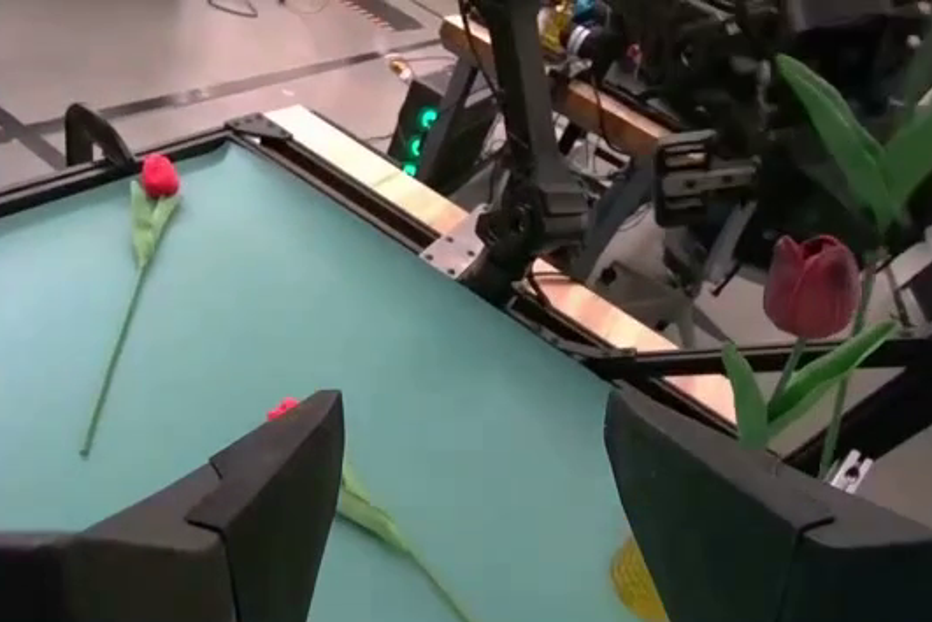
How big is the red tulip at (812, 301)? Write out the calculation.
True size: about 4.5 cm
Opposite edges: (812, 239), (812, 338)
Size in the image = 338 - 239 = 99 px
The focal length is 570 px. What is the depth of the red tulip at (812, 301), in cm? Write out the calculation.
Depth = focal length * true size / size in the image = 570 * 4.5 / 99 = 25.9 cm
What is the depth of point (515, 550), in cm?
43.8
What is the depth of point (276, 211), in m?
0.63
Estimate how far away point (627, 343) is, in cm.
70.1
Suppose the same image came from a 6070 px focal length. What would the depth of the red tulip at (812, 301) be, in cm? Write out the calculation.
Depth = focal length * true size / size in the image = 6070 * 4.5 / 99 = 275.9 cm
